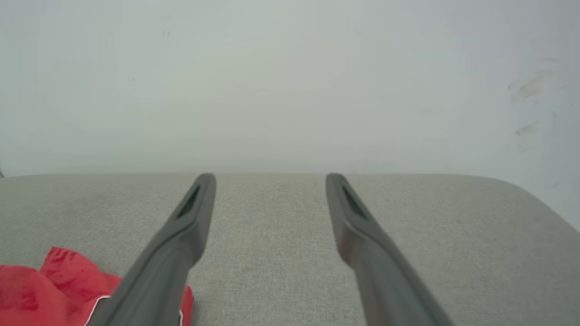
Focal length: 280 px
**At what distance from the camera does the garment @ (7, 305) appear? Tell me briefly.**
Estimated at 219 mm.

**How far away from the viewer does the spot at pixel (461, 54) sit? Tell me briefly.**
The depth is 547 mm.

**How far is the spot at pixel (461, 54) away from the garment @ (7, 305)? Tell me briefly.**
Approximately 746 mm.

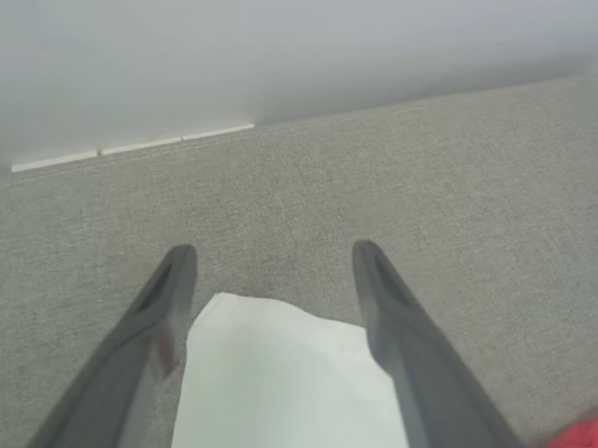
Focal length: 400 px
**At what distance from the camera does the white sleeve @ (280, 400) appear? Tell me briefly.**
Estimated at 195 mm.

**How far away from the viewer does the spot at pixel (84, 328) sit? Tell me briefly.**
The depth is 196 mm.

**How far is the spot at pixel (84, 328) away from the white sleeve @ (280, 400)? Tell me briefly.**
Approximately 105 mm.

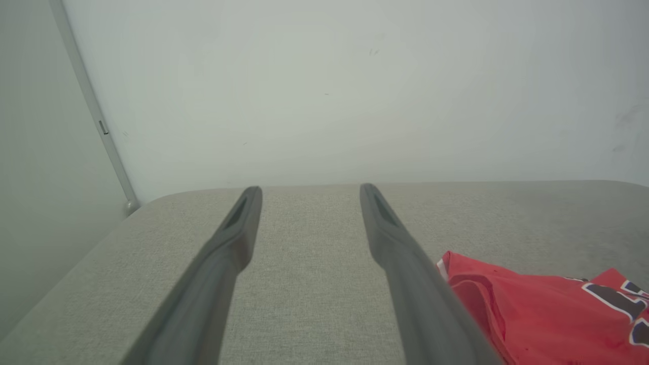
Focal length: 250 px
**At what distance from the camera does the spot at pixel (333, 314) appear? Tell me briefly.**
Estimated at 249 mm.

**How far away from the viewer does the spot at pixel (71, 229) sit? Tell me briefly.**
The depth is 523 mm.

**How far is the spot at pixel (444, 103) away from the spot at pixel (71, 229)? Tell me briefly.**
Approximately 903 mm.

